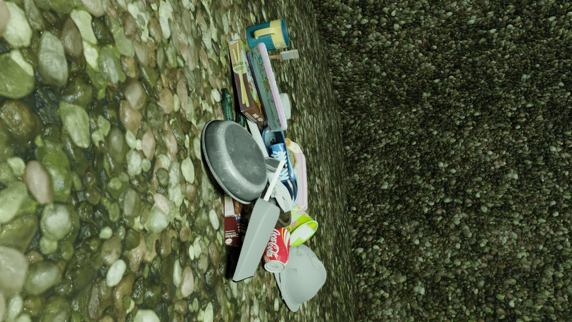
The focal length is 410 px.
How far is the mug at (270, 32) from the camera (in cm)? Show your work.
Endpoints: (247, 40), (287, 32)
Actual span ≈ 11.8 cm
Apparent span = √((287 − 247)² + (40 − 32)²) = 41 px
Distance = focal length × actual span / apparent span = 410 × 11.8 / 41 = 118.0 cm
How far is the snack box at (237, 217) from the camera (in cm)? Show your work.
Endpoints: (227, 194), (227, 245)
Actual span ≈ 10.5 cm
Apparent span = 245 − 194 = 51 px
Distance = focal length × actual span / apparent span = 410 × 10.5 / 51 = 84.4 cm
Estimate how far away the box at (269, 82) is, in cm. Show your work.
Endpoints: (255, 45), (279, 131)
Actual span ≈ 22.3 cm
Apparent span = √((279 − 255)² + (131 − 45)²) = 89 px
Distance = focal length × actual span / apparent span = 410 × 22.3 / 89 = 102.7 cm
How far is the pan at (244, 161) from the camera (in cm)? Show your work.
Endpoints: (203, 128), (264, 189)
Actual span ≈ 19.1 cm
Apparent span = √((264 − 203)² + (189 − 128)²) = 86 px
Distance = focal length × actual span / apparent span = 410 × 19.1 / 86 = 91.1 cm
